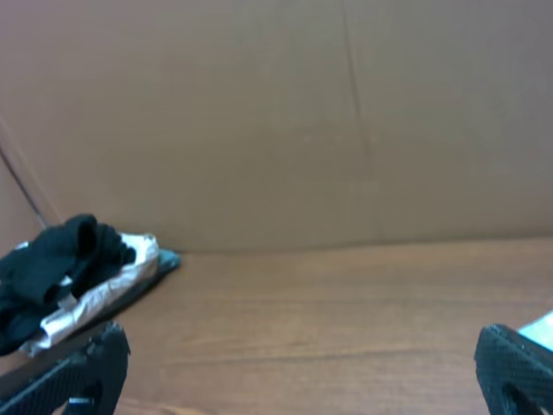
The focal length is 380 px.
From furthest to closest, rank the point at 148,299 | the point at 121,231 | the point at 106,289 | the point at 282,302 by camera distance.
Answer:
the point at 121,231 → the point at 148,299 → the point at 106,289 → the point at 282,302

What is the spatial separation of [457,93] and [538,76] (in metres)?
0.11

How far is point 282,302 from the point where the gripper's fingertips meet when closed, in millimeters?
547

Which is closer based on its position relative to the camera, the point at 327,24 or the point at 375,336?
the point at 375,336

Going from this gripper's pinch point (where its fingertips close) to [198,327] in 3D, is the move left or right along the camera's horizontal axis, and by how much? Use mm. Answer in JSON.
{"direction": "left", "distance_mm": 133}

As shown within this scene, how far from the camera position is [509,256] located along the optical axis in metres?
0.58

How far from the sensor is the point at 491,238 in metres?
0.63

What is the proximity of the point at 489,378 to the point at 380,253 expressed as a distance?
616mm

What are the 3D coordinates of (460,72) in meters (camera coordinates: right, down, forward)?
(0.268, -0.197, 0.524)

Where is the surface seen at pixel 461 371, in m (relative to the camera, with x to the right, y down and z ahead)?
(0.215, 0.191, 0.419)

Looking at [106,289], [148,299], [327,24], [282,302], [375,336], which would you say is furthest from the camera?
[148,299]

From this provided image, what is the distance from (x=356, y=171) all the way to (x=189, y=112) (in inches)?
12.78

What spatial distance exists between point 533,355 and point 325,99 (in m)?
0.57

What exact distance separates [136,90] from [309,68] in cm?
33.7

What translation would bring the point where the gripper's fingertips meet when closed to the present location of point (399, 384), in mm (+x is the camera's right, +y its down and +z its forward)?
(138, 172, 332)

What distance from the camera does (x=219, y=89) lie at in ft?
2.16

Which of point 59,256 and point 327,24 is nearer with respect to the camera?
point 327,24

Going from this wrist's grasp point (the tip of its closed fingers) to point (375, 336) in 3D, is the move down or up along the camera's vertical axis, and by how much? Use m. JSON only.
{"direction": "down", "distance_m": 0.142}

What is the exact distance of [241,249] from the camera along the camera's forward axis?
2.730ft

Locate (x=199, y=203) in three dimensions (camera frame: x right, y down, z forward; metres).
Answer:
(-0.160, -0.009, 0.805)

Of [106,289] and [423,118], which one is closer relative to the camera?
[423,118]

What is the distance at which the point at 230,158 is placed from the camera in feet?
2.37

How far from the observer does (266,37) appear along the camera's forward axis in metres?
0.59

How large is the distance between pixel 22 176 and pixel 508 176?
1.06m

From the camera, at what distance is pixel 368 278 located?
2.049ft

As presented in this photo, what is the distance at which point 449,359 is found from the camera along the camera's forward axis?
43.8 cm

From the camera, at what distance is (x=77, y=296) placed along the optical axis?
0.66 metres
